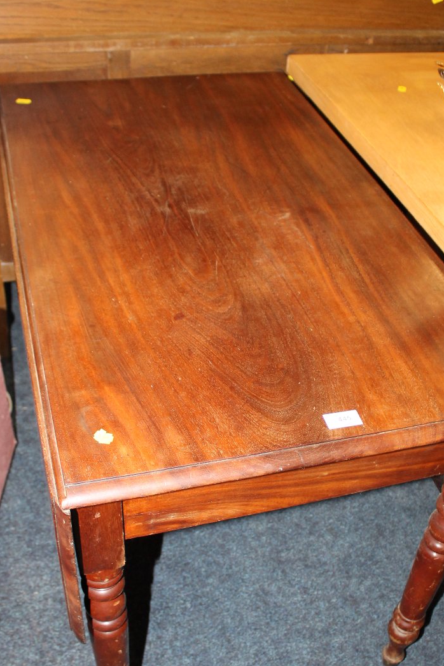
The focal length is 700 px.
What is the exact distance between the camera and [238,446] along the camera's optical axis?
0.77 meters

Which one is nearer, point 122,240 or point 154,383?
point 154,383

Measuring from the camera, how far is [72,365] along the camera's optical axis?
33.6 inches

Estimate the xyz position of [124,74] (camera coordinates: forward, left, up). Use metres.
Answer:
(1.61, 0.22, 0.57)

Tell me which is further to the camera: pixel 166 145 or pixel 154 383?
pixel 166 145

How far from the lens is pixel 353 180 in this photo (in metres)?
1.25

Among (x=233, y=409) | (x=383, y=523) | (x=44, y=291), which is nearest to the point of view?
(x=233, y=409)

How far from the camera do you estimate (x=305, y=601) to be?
1.32 meters

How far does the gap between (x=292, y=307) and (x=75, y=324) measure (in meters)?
0.29

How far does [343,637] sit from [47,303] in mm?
828

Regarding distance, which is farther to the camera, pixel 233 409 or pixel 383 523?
pixel 383 523

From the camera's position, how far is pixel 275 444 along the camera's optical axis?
0.77m

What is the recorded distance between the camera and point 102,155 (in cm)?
127

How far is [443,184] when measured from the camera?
119 cm

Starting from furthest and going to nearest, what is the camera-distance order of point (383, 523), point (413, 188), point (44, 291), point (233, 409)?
point (383, 523) > point (413, 188) > point (44, 291) > point (233, 409)

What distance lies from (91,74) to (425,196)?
83 centimetres

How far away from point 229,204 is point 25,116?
0.48 m

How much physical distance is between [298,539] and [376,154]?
0.77 m

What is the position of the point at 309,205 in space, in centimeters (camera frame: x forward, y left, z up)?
(118, -15, 21)

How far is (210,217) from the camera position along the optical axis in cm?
114

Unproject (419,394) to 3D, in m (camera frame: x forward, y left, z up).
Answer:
(0.85, -0.24, -0.08)

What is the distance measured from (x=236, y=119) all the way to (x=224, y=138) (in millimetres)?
92

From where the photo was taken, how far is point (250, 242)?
1.09 metres
